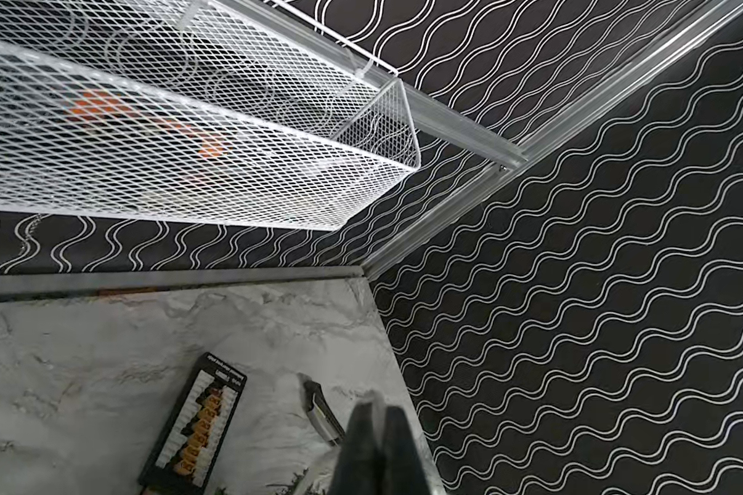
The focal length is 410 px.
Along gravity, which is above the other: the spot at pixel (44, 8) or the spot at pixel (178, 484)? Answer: The spot at pixel (44, 8).
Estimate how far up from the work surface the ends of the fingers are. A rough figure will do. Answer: 463 mm.
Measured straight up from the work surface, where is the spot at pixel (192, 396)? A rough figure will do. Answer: 19 mm.
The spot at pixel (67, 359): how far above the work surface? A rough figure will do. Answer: 0 mm.
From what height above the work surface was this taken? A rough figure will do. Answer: 534 mm.
